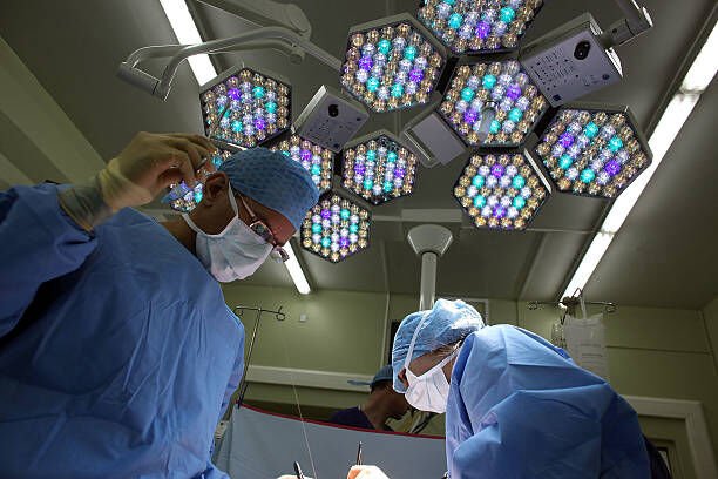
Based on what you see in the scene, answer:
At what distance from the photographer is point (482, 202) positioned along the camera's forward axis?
2197mm

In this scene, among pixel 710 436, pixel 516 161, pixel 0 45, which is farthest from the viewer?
pixel 710 436

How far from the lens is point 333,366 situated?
13.0ft

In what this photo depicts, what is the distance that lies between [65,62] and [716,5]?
116 inches

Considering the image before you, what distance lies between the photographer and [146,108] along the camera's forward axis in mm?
2717

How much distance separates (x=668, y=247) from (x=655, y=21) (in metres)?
1.79

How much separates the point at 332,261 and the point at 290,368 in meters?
1.73

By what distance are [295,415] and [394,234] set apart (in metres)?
1.95

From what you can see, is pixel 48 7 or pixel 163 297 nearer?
pixel 163 297

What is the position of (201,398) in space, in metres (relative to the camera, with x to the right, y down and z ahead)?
(-0.33, 0.33, 1.01)

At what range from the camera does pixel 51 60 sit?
8.21 ft

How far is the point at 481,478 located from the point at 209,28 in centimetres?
213

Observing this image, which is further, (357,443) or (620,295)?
(620,295)

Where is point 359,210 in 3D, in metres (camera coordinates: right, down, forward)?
(0.00, -0.14, 2.37)

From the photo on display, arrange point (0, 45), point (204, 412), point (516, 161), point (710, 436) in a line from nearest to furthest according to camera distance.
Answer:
point (204, 412) < point (516, 161) < point (0, 45) < point (710, 436)

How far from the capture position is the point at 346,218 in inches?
94.8

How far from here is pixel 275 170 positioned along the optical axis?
54.1 inches

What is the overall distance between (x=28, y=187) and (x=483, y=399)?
3.21 ft

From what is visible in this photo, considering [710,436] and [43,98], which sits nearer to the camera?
[43,98]

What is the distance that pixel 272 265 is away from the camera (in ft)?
13.2

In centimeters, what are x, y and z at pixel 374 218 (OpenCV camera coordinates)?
(9, -12, 278)

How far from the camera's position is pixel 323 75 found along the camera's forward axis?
8.02ft

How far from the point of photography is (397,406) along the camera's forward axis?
2762 millimetres
